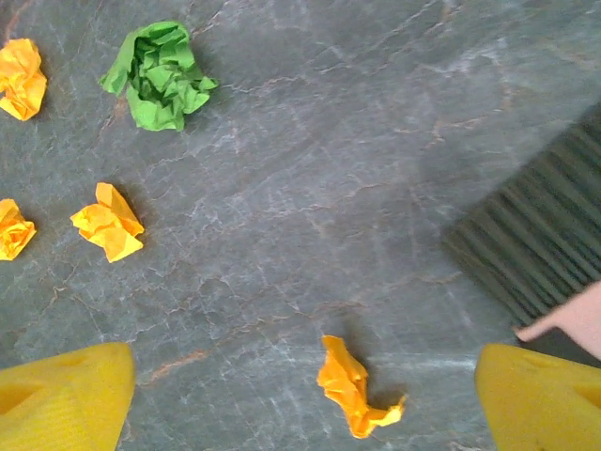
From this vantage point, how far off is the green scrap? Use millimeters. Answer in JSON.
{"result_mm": 194}
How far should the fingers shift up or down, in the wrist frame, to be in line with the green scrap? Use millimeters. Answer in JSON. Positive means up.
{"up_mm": 58}
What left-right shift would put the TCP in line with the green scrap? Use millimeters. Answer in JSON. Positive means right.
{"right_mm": -78}
